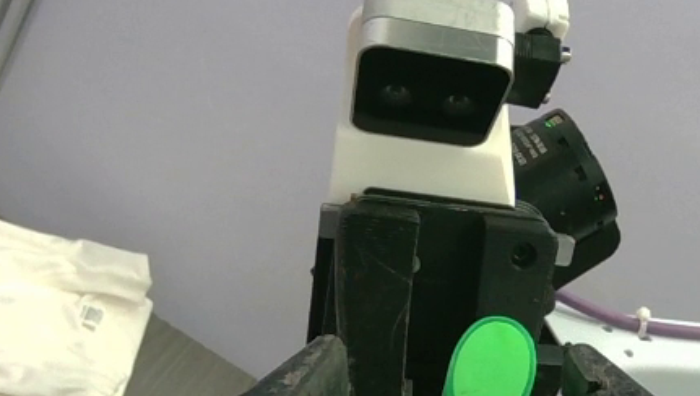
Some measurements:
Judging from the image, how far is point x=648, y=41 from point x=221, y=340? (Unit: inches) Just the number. 23.3
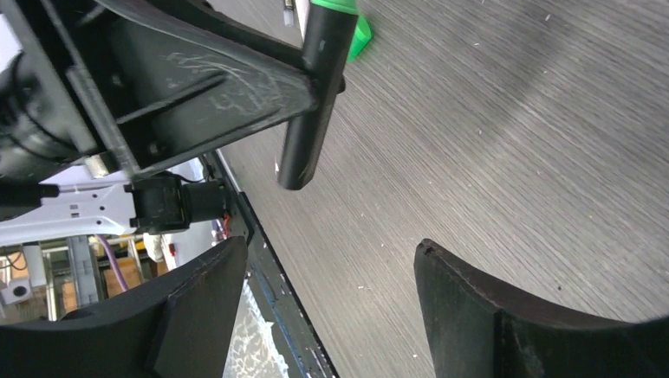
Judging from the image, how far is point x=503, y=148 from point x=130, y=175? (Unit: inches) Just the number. 7.9
